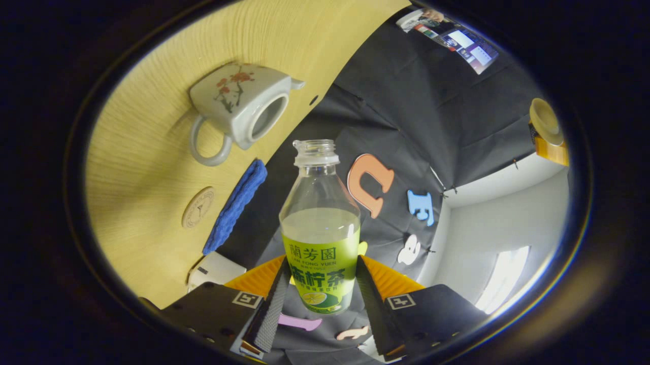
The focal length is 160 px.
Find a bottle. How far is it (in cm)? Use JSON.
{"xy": [319, 213], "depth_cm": 10.6}
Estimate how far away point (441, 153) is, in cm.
102.7
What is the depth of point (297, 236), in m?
0.10
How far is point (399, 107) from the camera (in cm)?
78.2
